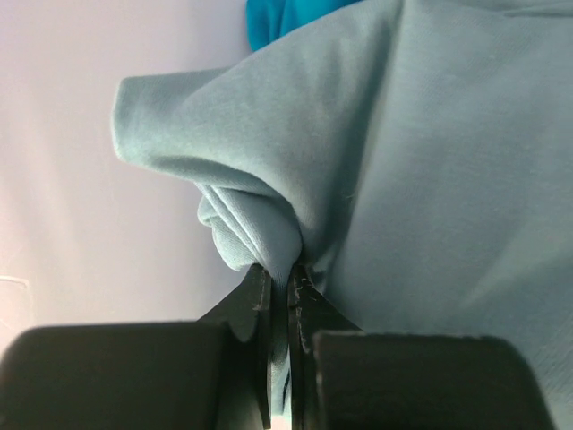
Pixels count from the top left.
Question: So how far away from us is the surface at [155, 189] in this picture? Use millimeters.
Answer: 160 mm

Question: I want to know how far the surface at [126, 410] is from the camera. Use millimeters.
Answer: 30 mm

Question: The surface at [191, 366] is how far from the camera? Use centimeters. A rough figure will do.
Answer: 4 cm

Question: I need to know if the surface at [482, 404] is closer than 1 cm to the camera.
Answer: Nope

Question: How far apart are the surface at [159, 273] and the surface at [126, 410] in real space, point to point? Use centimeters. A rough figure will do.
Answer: 16 cm

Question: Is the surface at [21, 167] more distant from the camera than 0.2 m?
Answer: Nope

